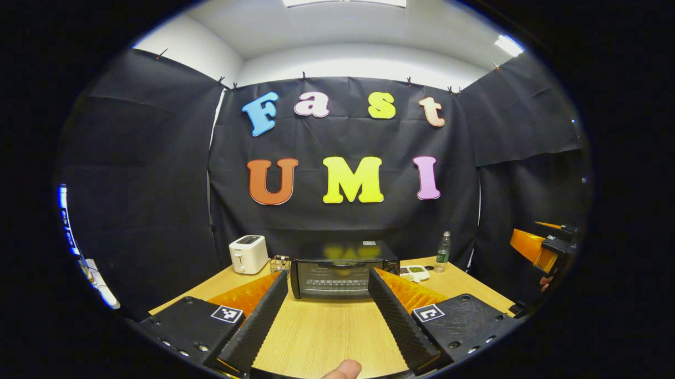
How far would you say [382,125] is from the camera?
1.043m

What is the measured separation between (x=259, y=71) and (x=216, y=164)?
102.9 cm

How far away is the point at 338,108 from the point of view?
41.60 inches

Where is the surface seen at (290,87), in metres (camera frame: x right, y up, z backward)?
(-0.332, 0.866, -1.076)

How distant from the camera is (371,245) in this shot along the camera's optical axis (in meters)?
0.632

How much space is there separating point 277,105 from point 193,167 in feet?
2.385

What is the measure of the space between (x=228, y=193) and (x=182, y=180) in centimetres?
32.1

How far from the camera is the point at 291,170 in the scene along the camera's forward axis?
1.023 meters

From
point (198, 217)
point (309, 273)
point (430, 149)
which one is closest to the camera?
point (309, 273)

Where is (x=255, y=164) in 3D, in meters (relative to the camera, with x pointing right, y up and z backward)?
(-0.514, 0.185, -1.022)

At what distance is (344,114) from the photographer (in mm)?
1054

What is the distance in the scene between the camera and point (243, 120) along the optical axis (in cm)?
104.9

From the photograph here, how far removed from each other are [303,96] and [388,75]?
71.3 cm

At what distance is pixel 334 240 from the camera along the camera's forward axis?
0.987 meters

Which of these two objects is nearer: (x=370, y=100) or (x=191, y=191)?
(x=191, y=191)

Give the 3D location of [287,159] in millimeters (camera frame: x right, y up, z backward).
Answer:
(-300, 206, -1028)

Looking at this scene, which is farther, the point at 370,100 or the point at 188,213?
the point at 370,100

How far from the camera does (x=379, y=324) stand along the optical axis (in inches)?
13.80

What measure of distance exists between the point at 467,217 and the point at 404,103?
98.7 centimetres

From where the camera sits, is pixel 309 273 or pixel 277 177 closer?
pixel 309 273

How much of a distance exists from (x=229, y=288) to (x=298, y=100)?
1297mm

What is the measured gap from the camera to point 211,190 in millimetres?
937

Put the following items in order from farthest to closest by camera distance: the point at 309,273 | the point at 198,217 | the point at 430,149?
the point at 430,149 → the point at 198,217 → the point at 309,273
